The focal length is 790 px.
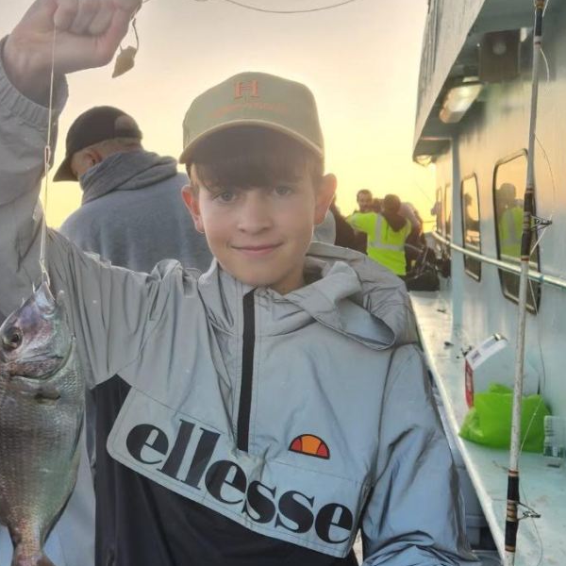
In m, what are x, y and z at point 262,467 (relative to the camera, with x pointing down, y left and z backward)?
(0.44, 0.05, -1.87)

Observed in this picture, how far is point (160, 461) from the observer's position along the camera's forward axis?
1892 millimetres

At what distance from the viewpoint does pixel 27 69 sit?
4.91ft

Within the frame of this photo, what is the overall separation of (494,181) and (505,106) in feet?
2.72

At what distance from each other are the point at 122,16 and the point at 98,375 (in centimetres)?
84

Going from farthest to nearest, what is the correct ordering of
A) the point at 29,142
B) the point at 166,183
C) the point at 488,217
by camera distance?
the point at 488,217, the point at 166,183, the point at 29,142

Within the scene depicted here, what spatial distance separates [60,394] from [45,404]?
35mm

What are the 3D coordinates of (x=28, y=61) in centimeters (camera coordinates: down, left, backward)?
(-43, 49, -149)

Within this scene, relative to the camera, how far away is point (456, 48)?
16.1ft

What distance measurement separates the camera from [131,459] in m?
1.91

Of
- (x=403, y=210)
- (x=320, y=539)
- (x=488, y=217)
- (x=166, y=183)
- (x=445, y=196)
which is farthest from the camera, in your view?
(x=403, y=210)

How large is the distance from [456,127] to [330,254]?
664cm

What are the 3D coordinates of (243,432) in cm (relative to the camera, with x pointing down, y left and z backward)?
(36, 10, -190)

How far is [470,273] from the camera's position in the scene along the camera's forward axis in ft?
27.3

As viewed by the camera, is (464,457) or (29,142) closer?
(29,142)

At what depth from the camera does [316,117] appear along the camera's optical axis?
6.66ft

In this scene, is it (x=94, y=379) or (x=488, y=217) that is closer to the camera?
(x=94, y=379)

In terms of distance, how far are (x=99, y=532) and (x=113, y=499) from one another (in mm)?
129

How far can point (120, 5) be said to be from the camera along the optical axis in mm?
1549

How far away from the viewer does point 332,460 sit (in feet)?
6.13

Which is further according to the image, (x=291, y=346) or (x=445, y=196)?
(x=445, y=196)

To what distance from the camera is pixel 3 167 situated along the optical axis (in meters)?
1.48

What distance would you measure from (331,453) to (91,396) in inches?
25.9
